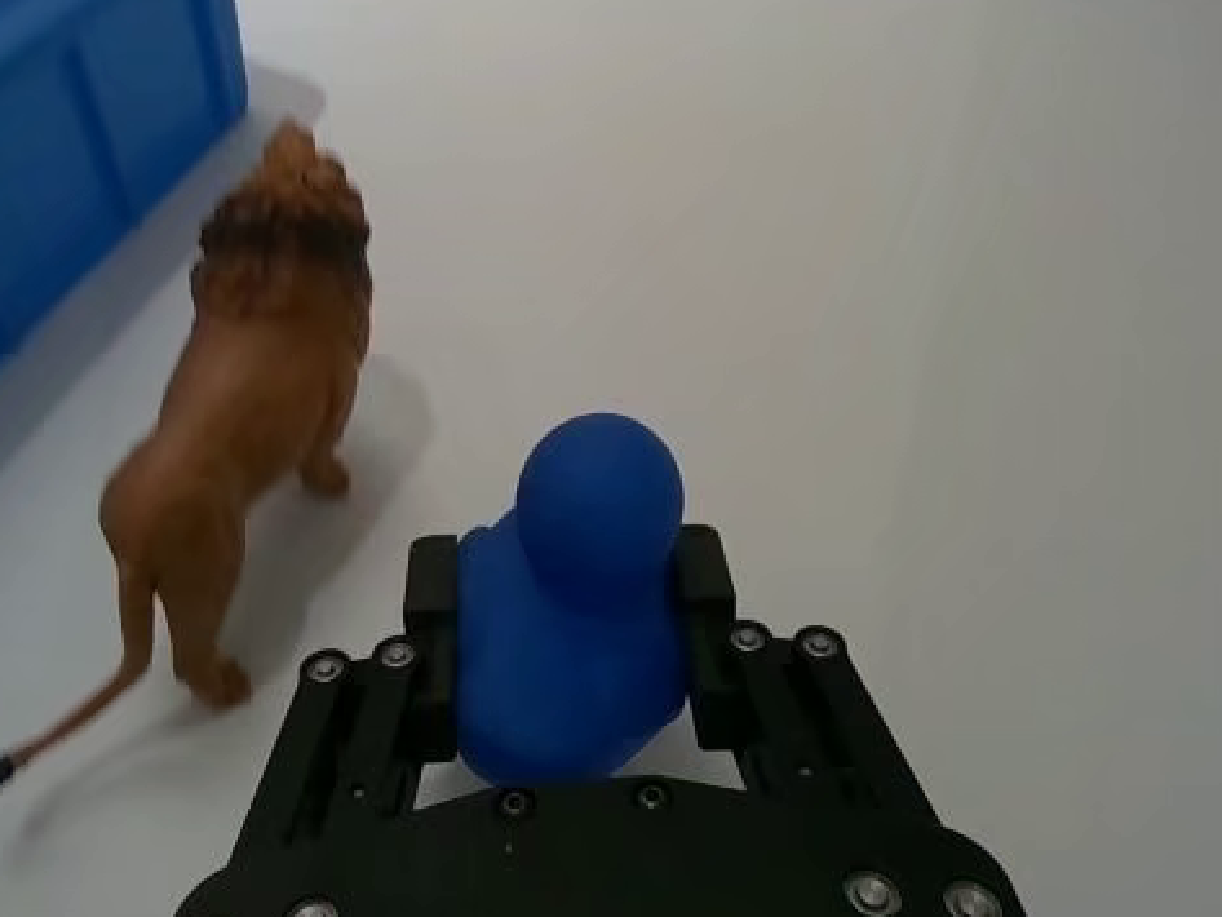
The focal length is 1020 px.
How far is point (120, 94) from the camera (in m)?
0.243
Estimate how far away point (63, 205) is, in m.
0.237
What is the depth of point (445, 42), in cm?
33.9
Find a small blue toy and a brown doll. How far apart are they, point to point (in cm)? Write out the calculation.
Small blue toy: at (572, 649), depth ≈ 15.0 cm
Brown doll: at (262, 391), depth ≈ 17.3 cm
Offset in the image plane ≈ 6.3 cm
Depth offset = 17.3 − 15.0 = 2.3 cm
Total distance = √(offset in the image plane² + depth offset²) = √(6.3² + 2.3²) = 6.7 cm
